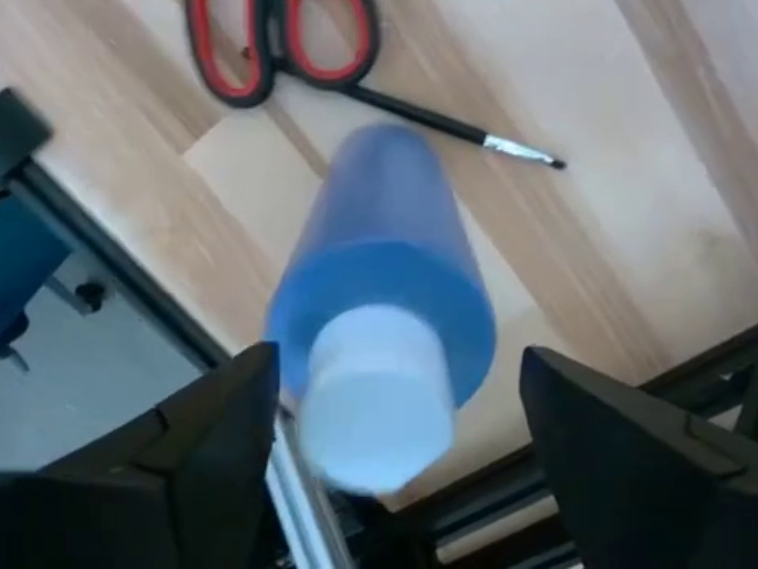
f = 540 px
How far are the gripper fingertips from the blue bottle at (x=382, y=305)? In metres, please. about 0.015 meters
